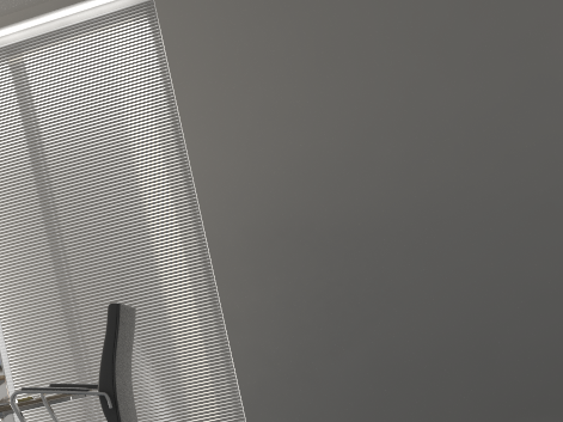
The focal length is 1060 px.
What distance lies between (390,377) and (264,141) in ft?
4.82

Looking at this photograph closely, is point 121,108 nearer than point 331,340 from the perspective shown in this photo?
No

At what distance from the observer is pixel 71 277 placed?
20.4 ft

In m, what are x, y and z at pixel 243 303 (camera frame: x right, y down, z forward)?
(-0.21, 0.51, 5.89)

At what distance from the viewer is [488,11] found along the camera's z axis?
5.70 m

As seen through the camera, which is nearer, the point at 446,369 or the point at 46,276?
the point at 446,369

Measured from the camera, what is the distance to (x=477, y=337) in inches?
220

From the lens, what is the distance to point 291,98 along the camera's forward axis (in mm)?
5917

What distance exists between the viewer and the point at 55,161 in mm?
6294

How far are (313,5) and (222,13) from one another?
518 mm

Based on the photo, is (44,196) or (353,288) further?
(44,196)

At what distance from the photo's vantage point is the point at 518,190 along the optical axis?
18.4ft

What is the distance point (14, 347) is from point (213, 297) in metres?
1.28

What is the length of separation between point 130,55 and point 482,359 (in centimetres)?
265

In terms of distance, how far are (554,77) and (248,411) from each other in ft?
7.95

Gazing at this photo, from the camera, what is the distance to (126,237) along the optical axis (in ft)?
20.2

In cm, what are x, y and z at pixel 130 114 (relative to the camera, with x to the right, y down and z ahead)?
(-87, -56, 620)

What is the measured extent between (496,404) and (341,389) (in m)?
0.83

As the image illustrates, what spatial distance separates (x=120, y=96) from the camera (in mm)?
6227

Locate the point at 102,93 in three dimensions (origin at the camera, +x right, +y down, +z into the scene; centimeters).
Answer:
(-105, -68, 626)

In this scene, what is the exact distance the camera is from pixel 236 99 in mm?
5990
